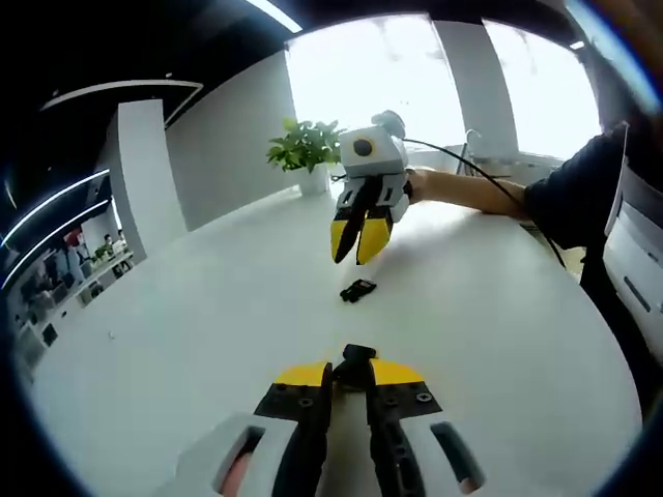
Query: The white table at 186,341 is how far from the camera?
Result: 17.0 cm
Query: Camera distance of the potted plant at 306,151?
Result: 79.8 cm
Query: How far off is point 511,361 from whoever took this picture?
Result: 9.6 cm
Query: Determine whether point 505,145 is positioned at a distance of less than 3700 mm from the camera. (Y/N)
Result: Y
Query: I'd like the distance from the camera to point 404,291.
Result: 19.2 cm
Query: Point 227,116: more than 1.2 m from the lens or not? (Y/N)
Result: Y
